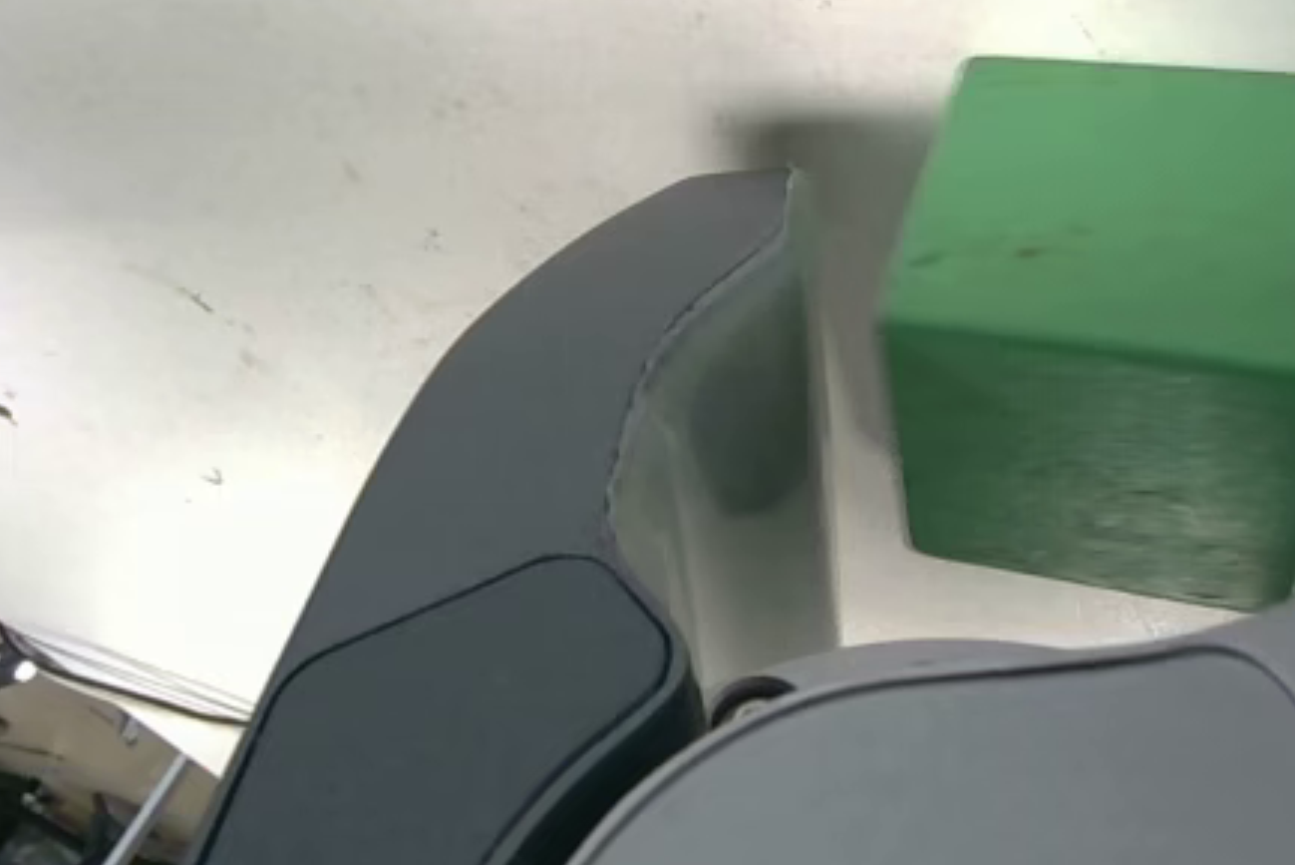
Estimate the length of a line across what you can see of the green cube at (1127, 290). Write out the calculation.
True size ≈ 5.2 cm
Edges: (1106, 588), (1143, 65)
Size in the image = √((1143 - 1106)² + (588 - 65)²) = 524 px
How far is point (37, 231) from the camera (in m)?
0.214
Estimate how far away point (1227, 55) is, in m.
0.118
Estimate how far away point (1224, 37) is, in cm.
11.7
